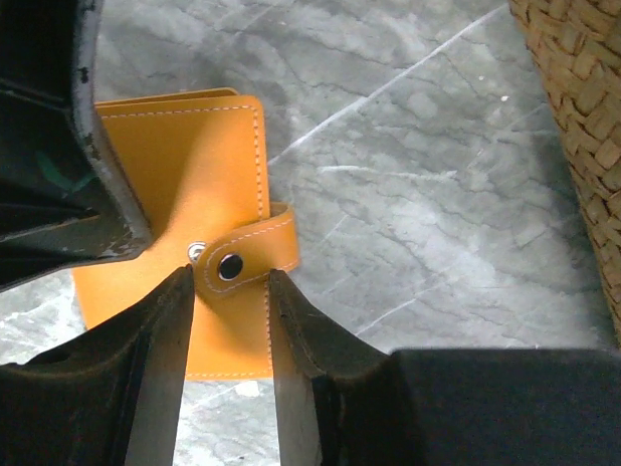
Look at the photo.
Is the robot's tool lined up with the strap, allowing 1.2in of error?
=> Yes.
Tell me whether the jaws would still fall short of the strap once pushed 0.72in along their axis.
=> No.
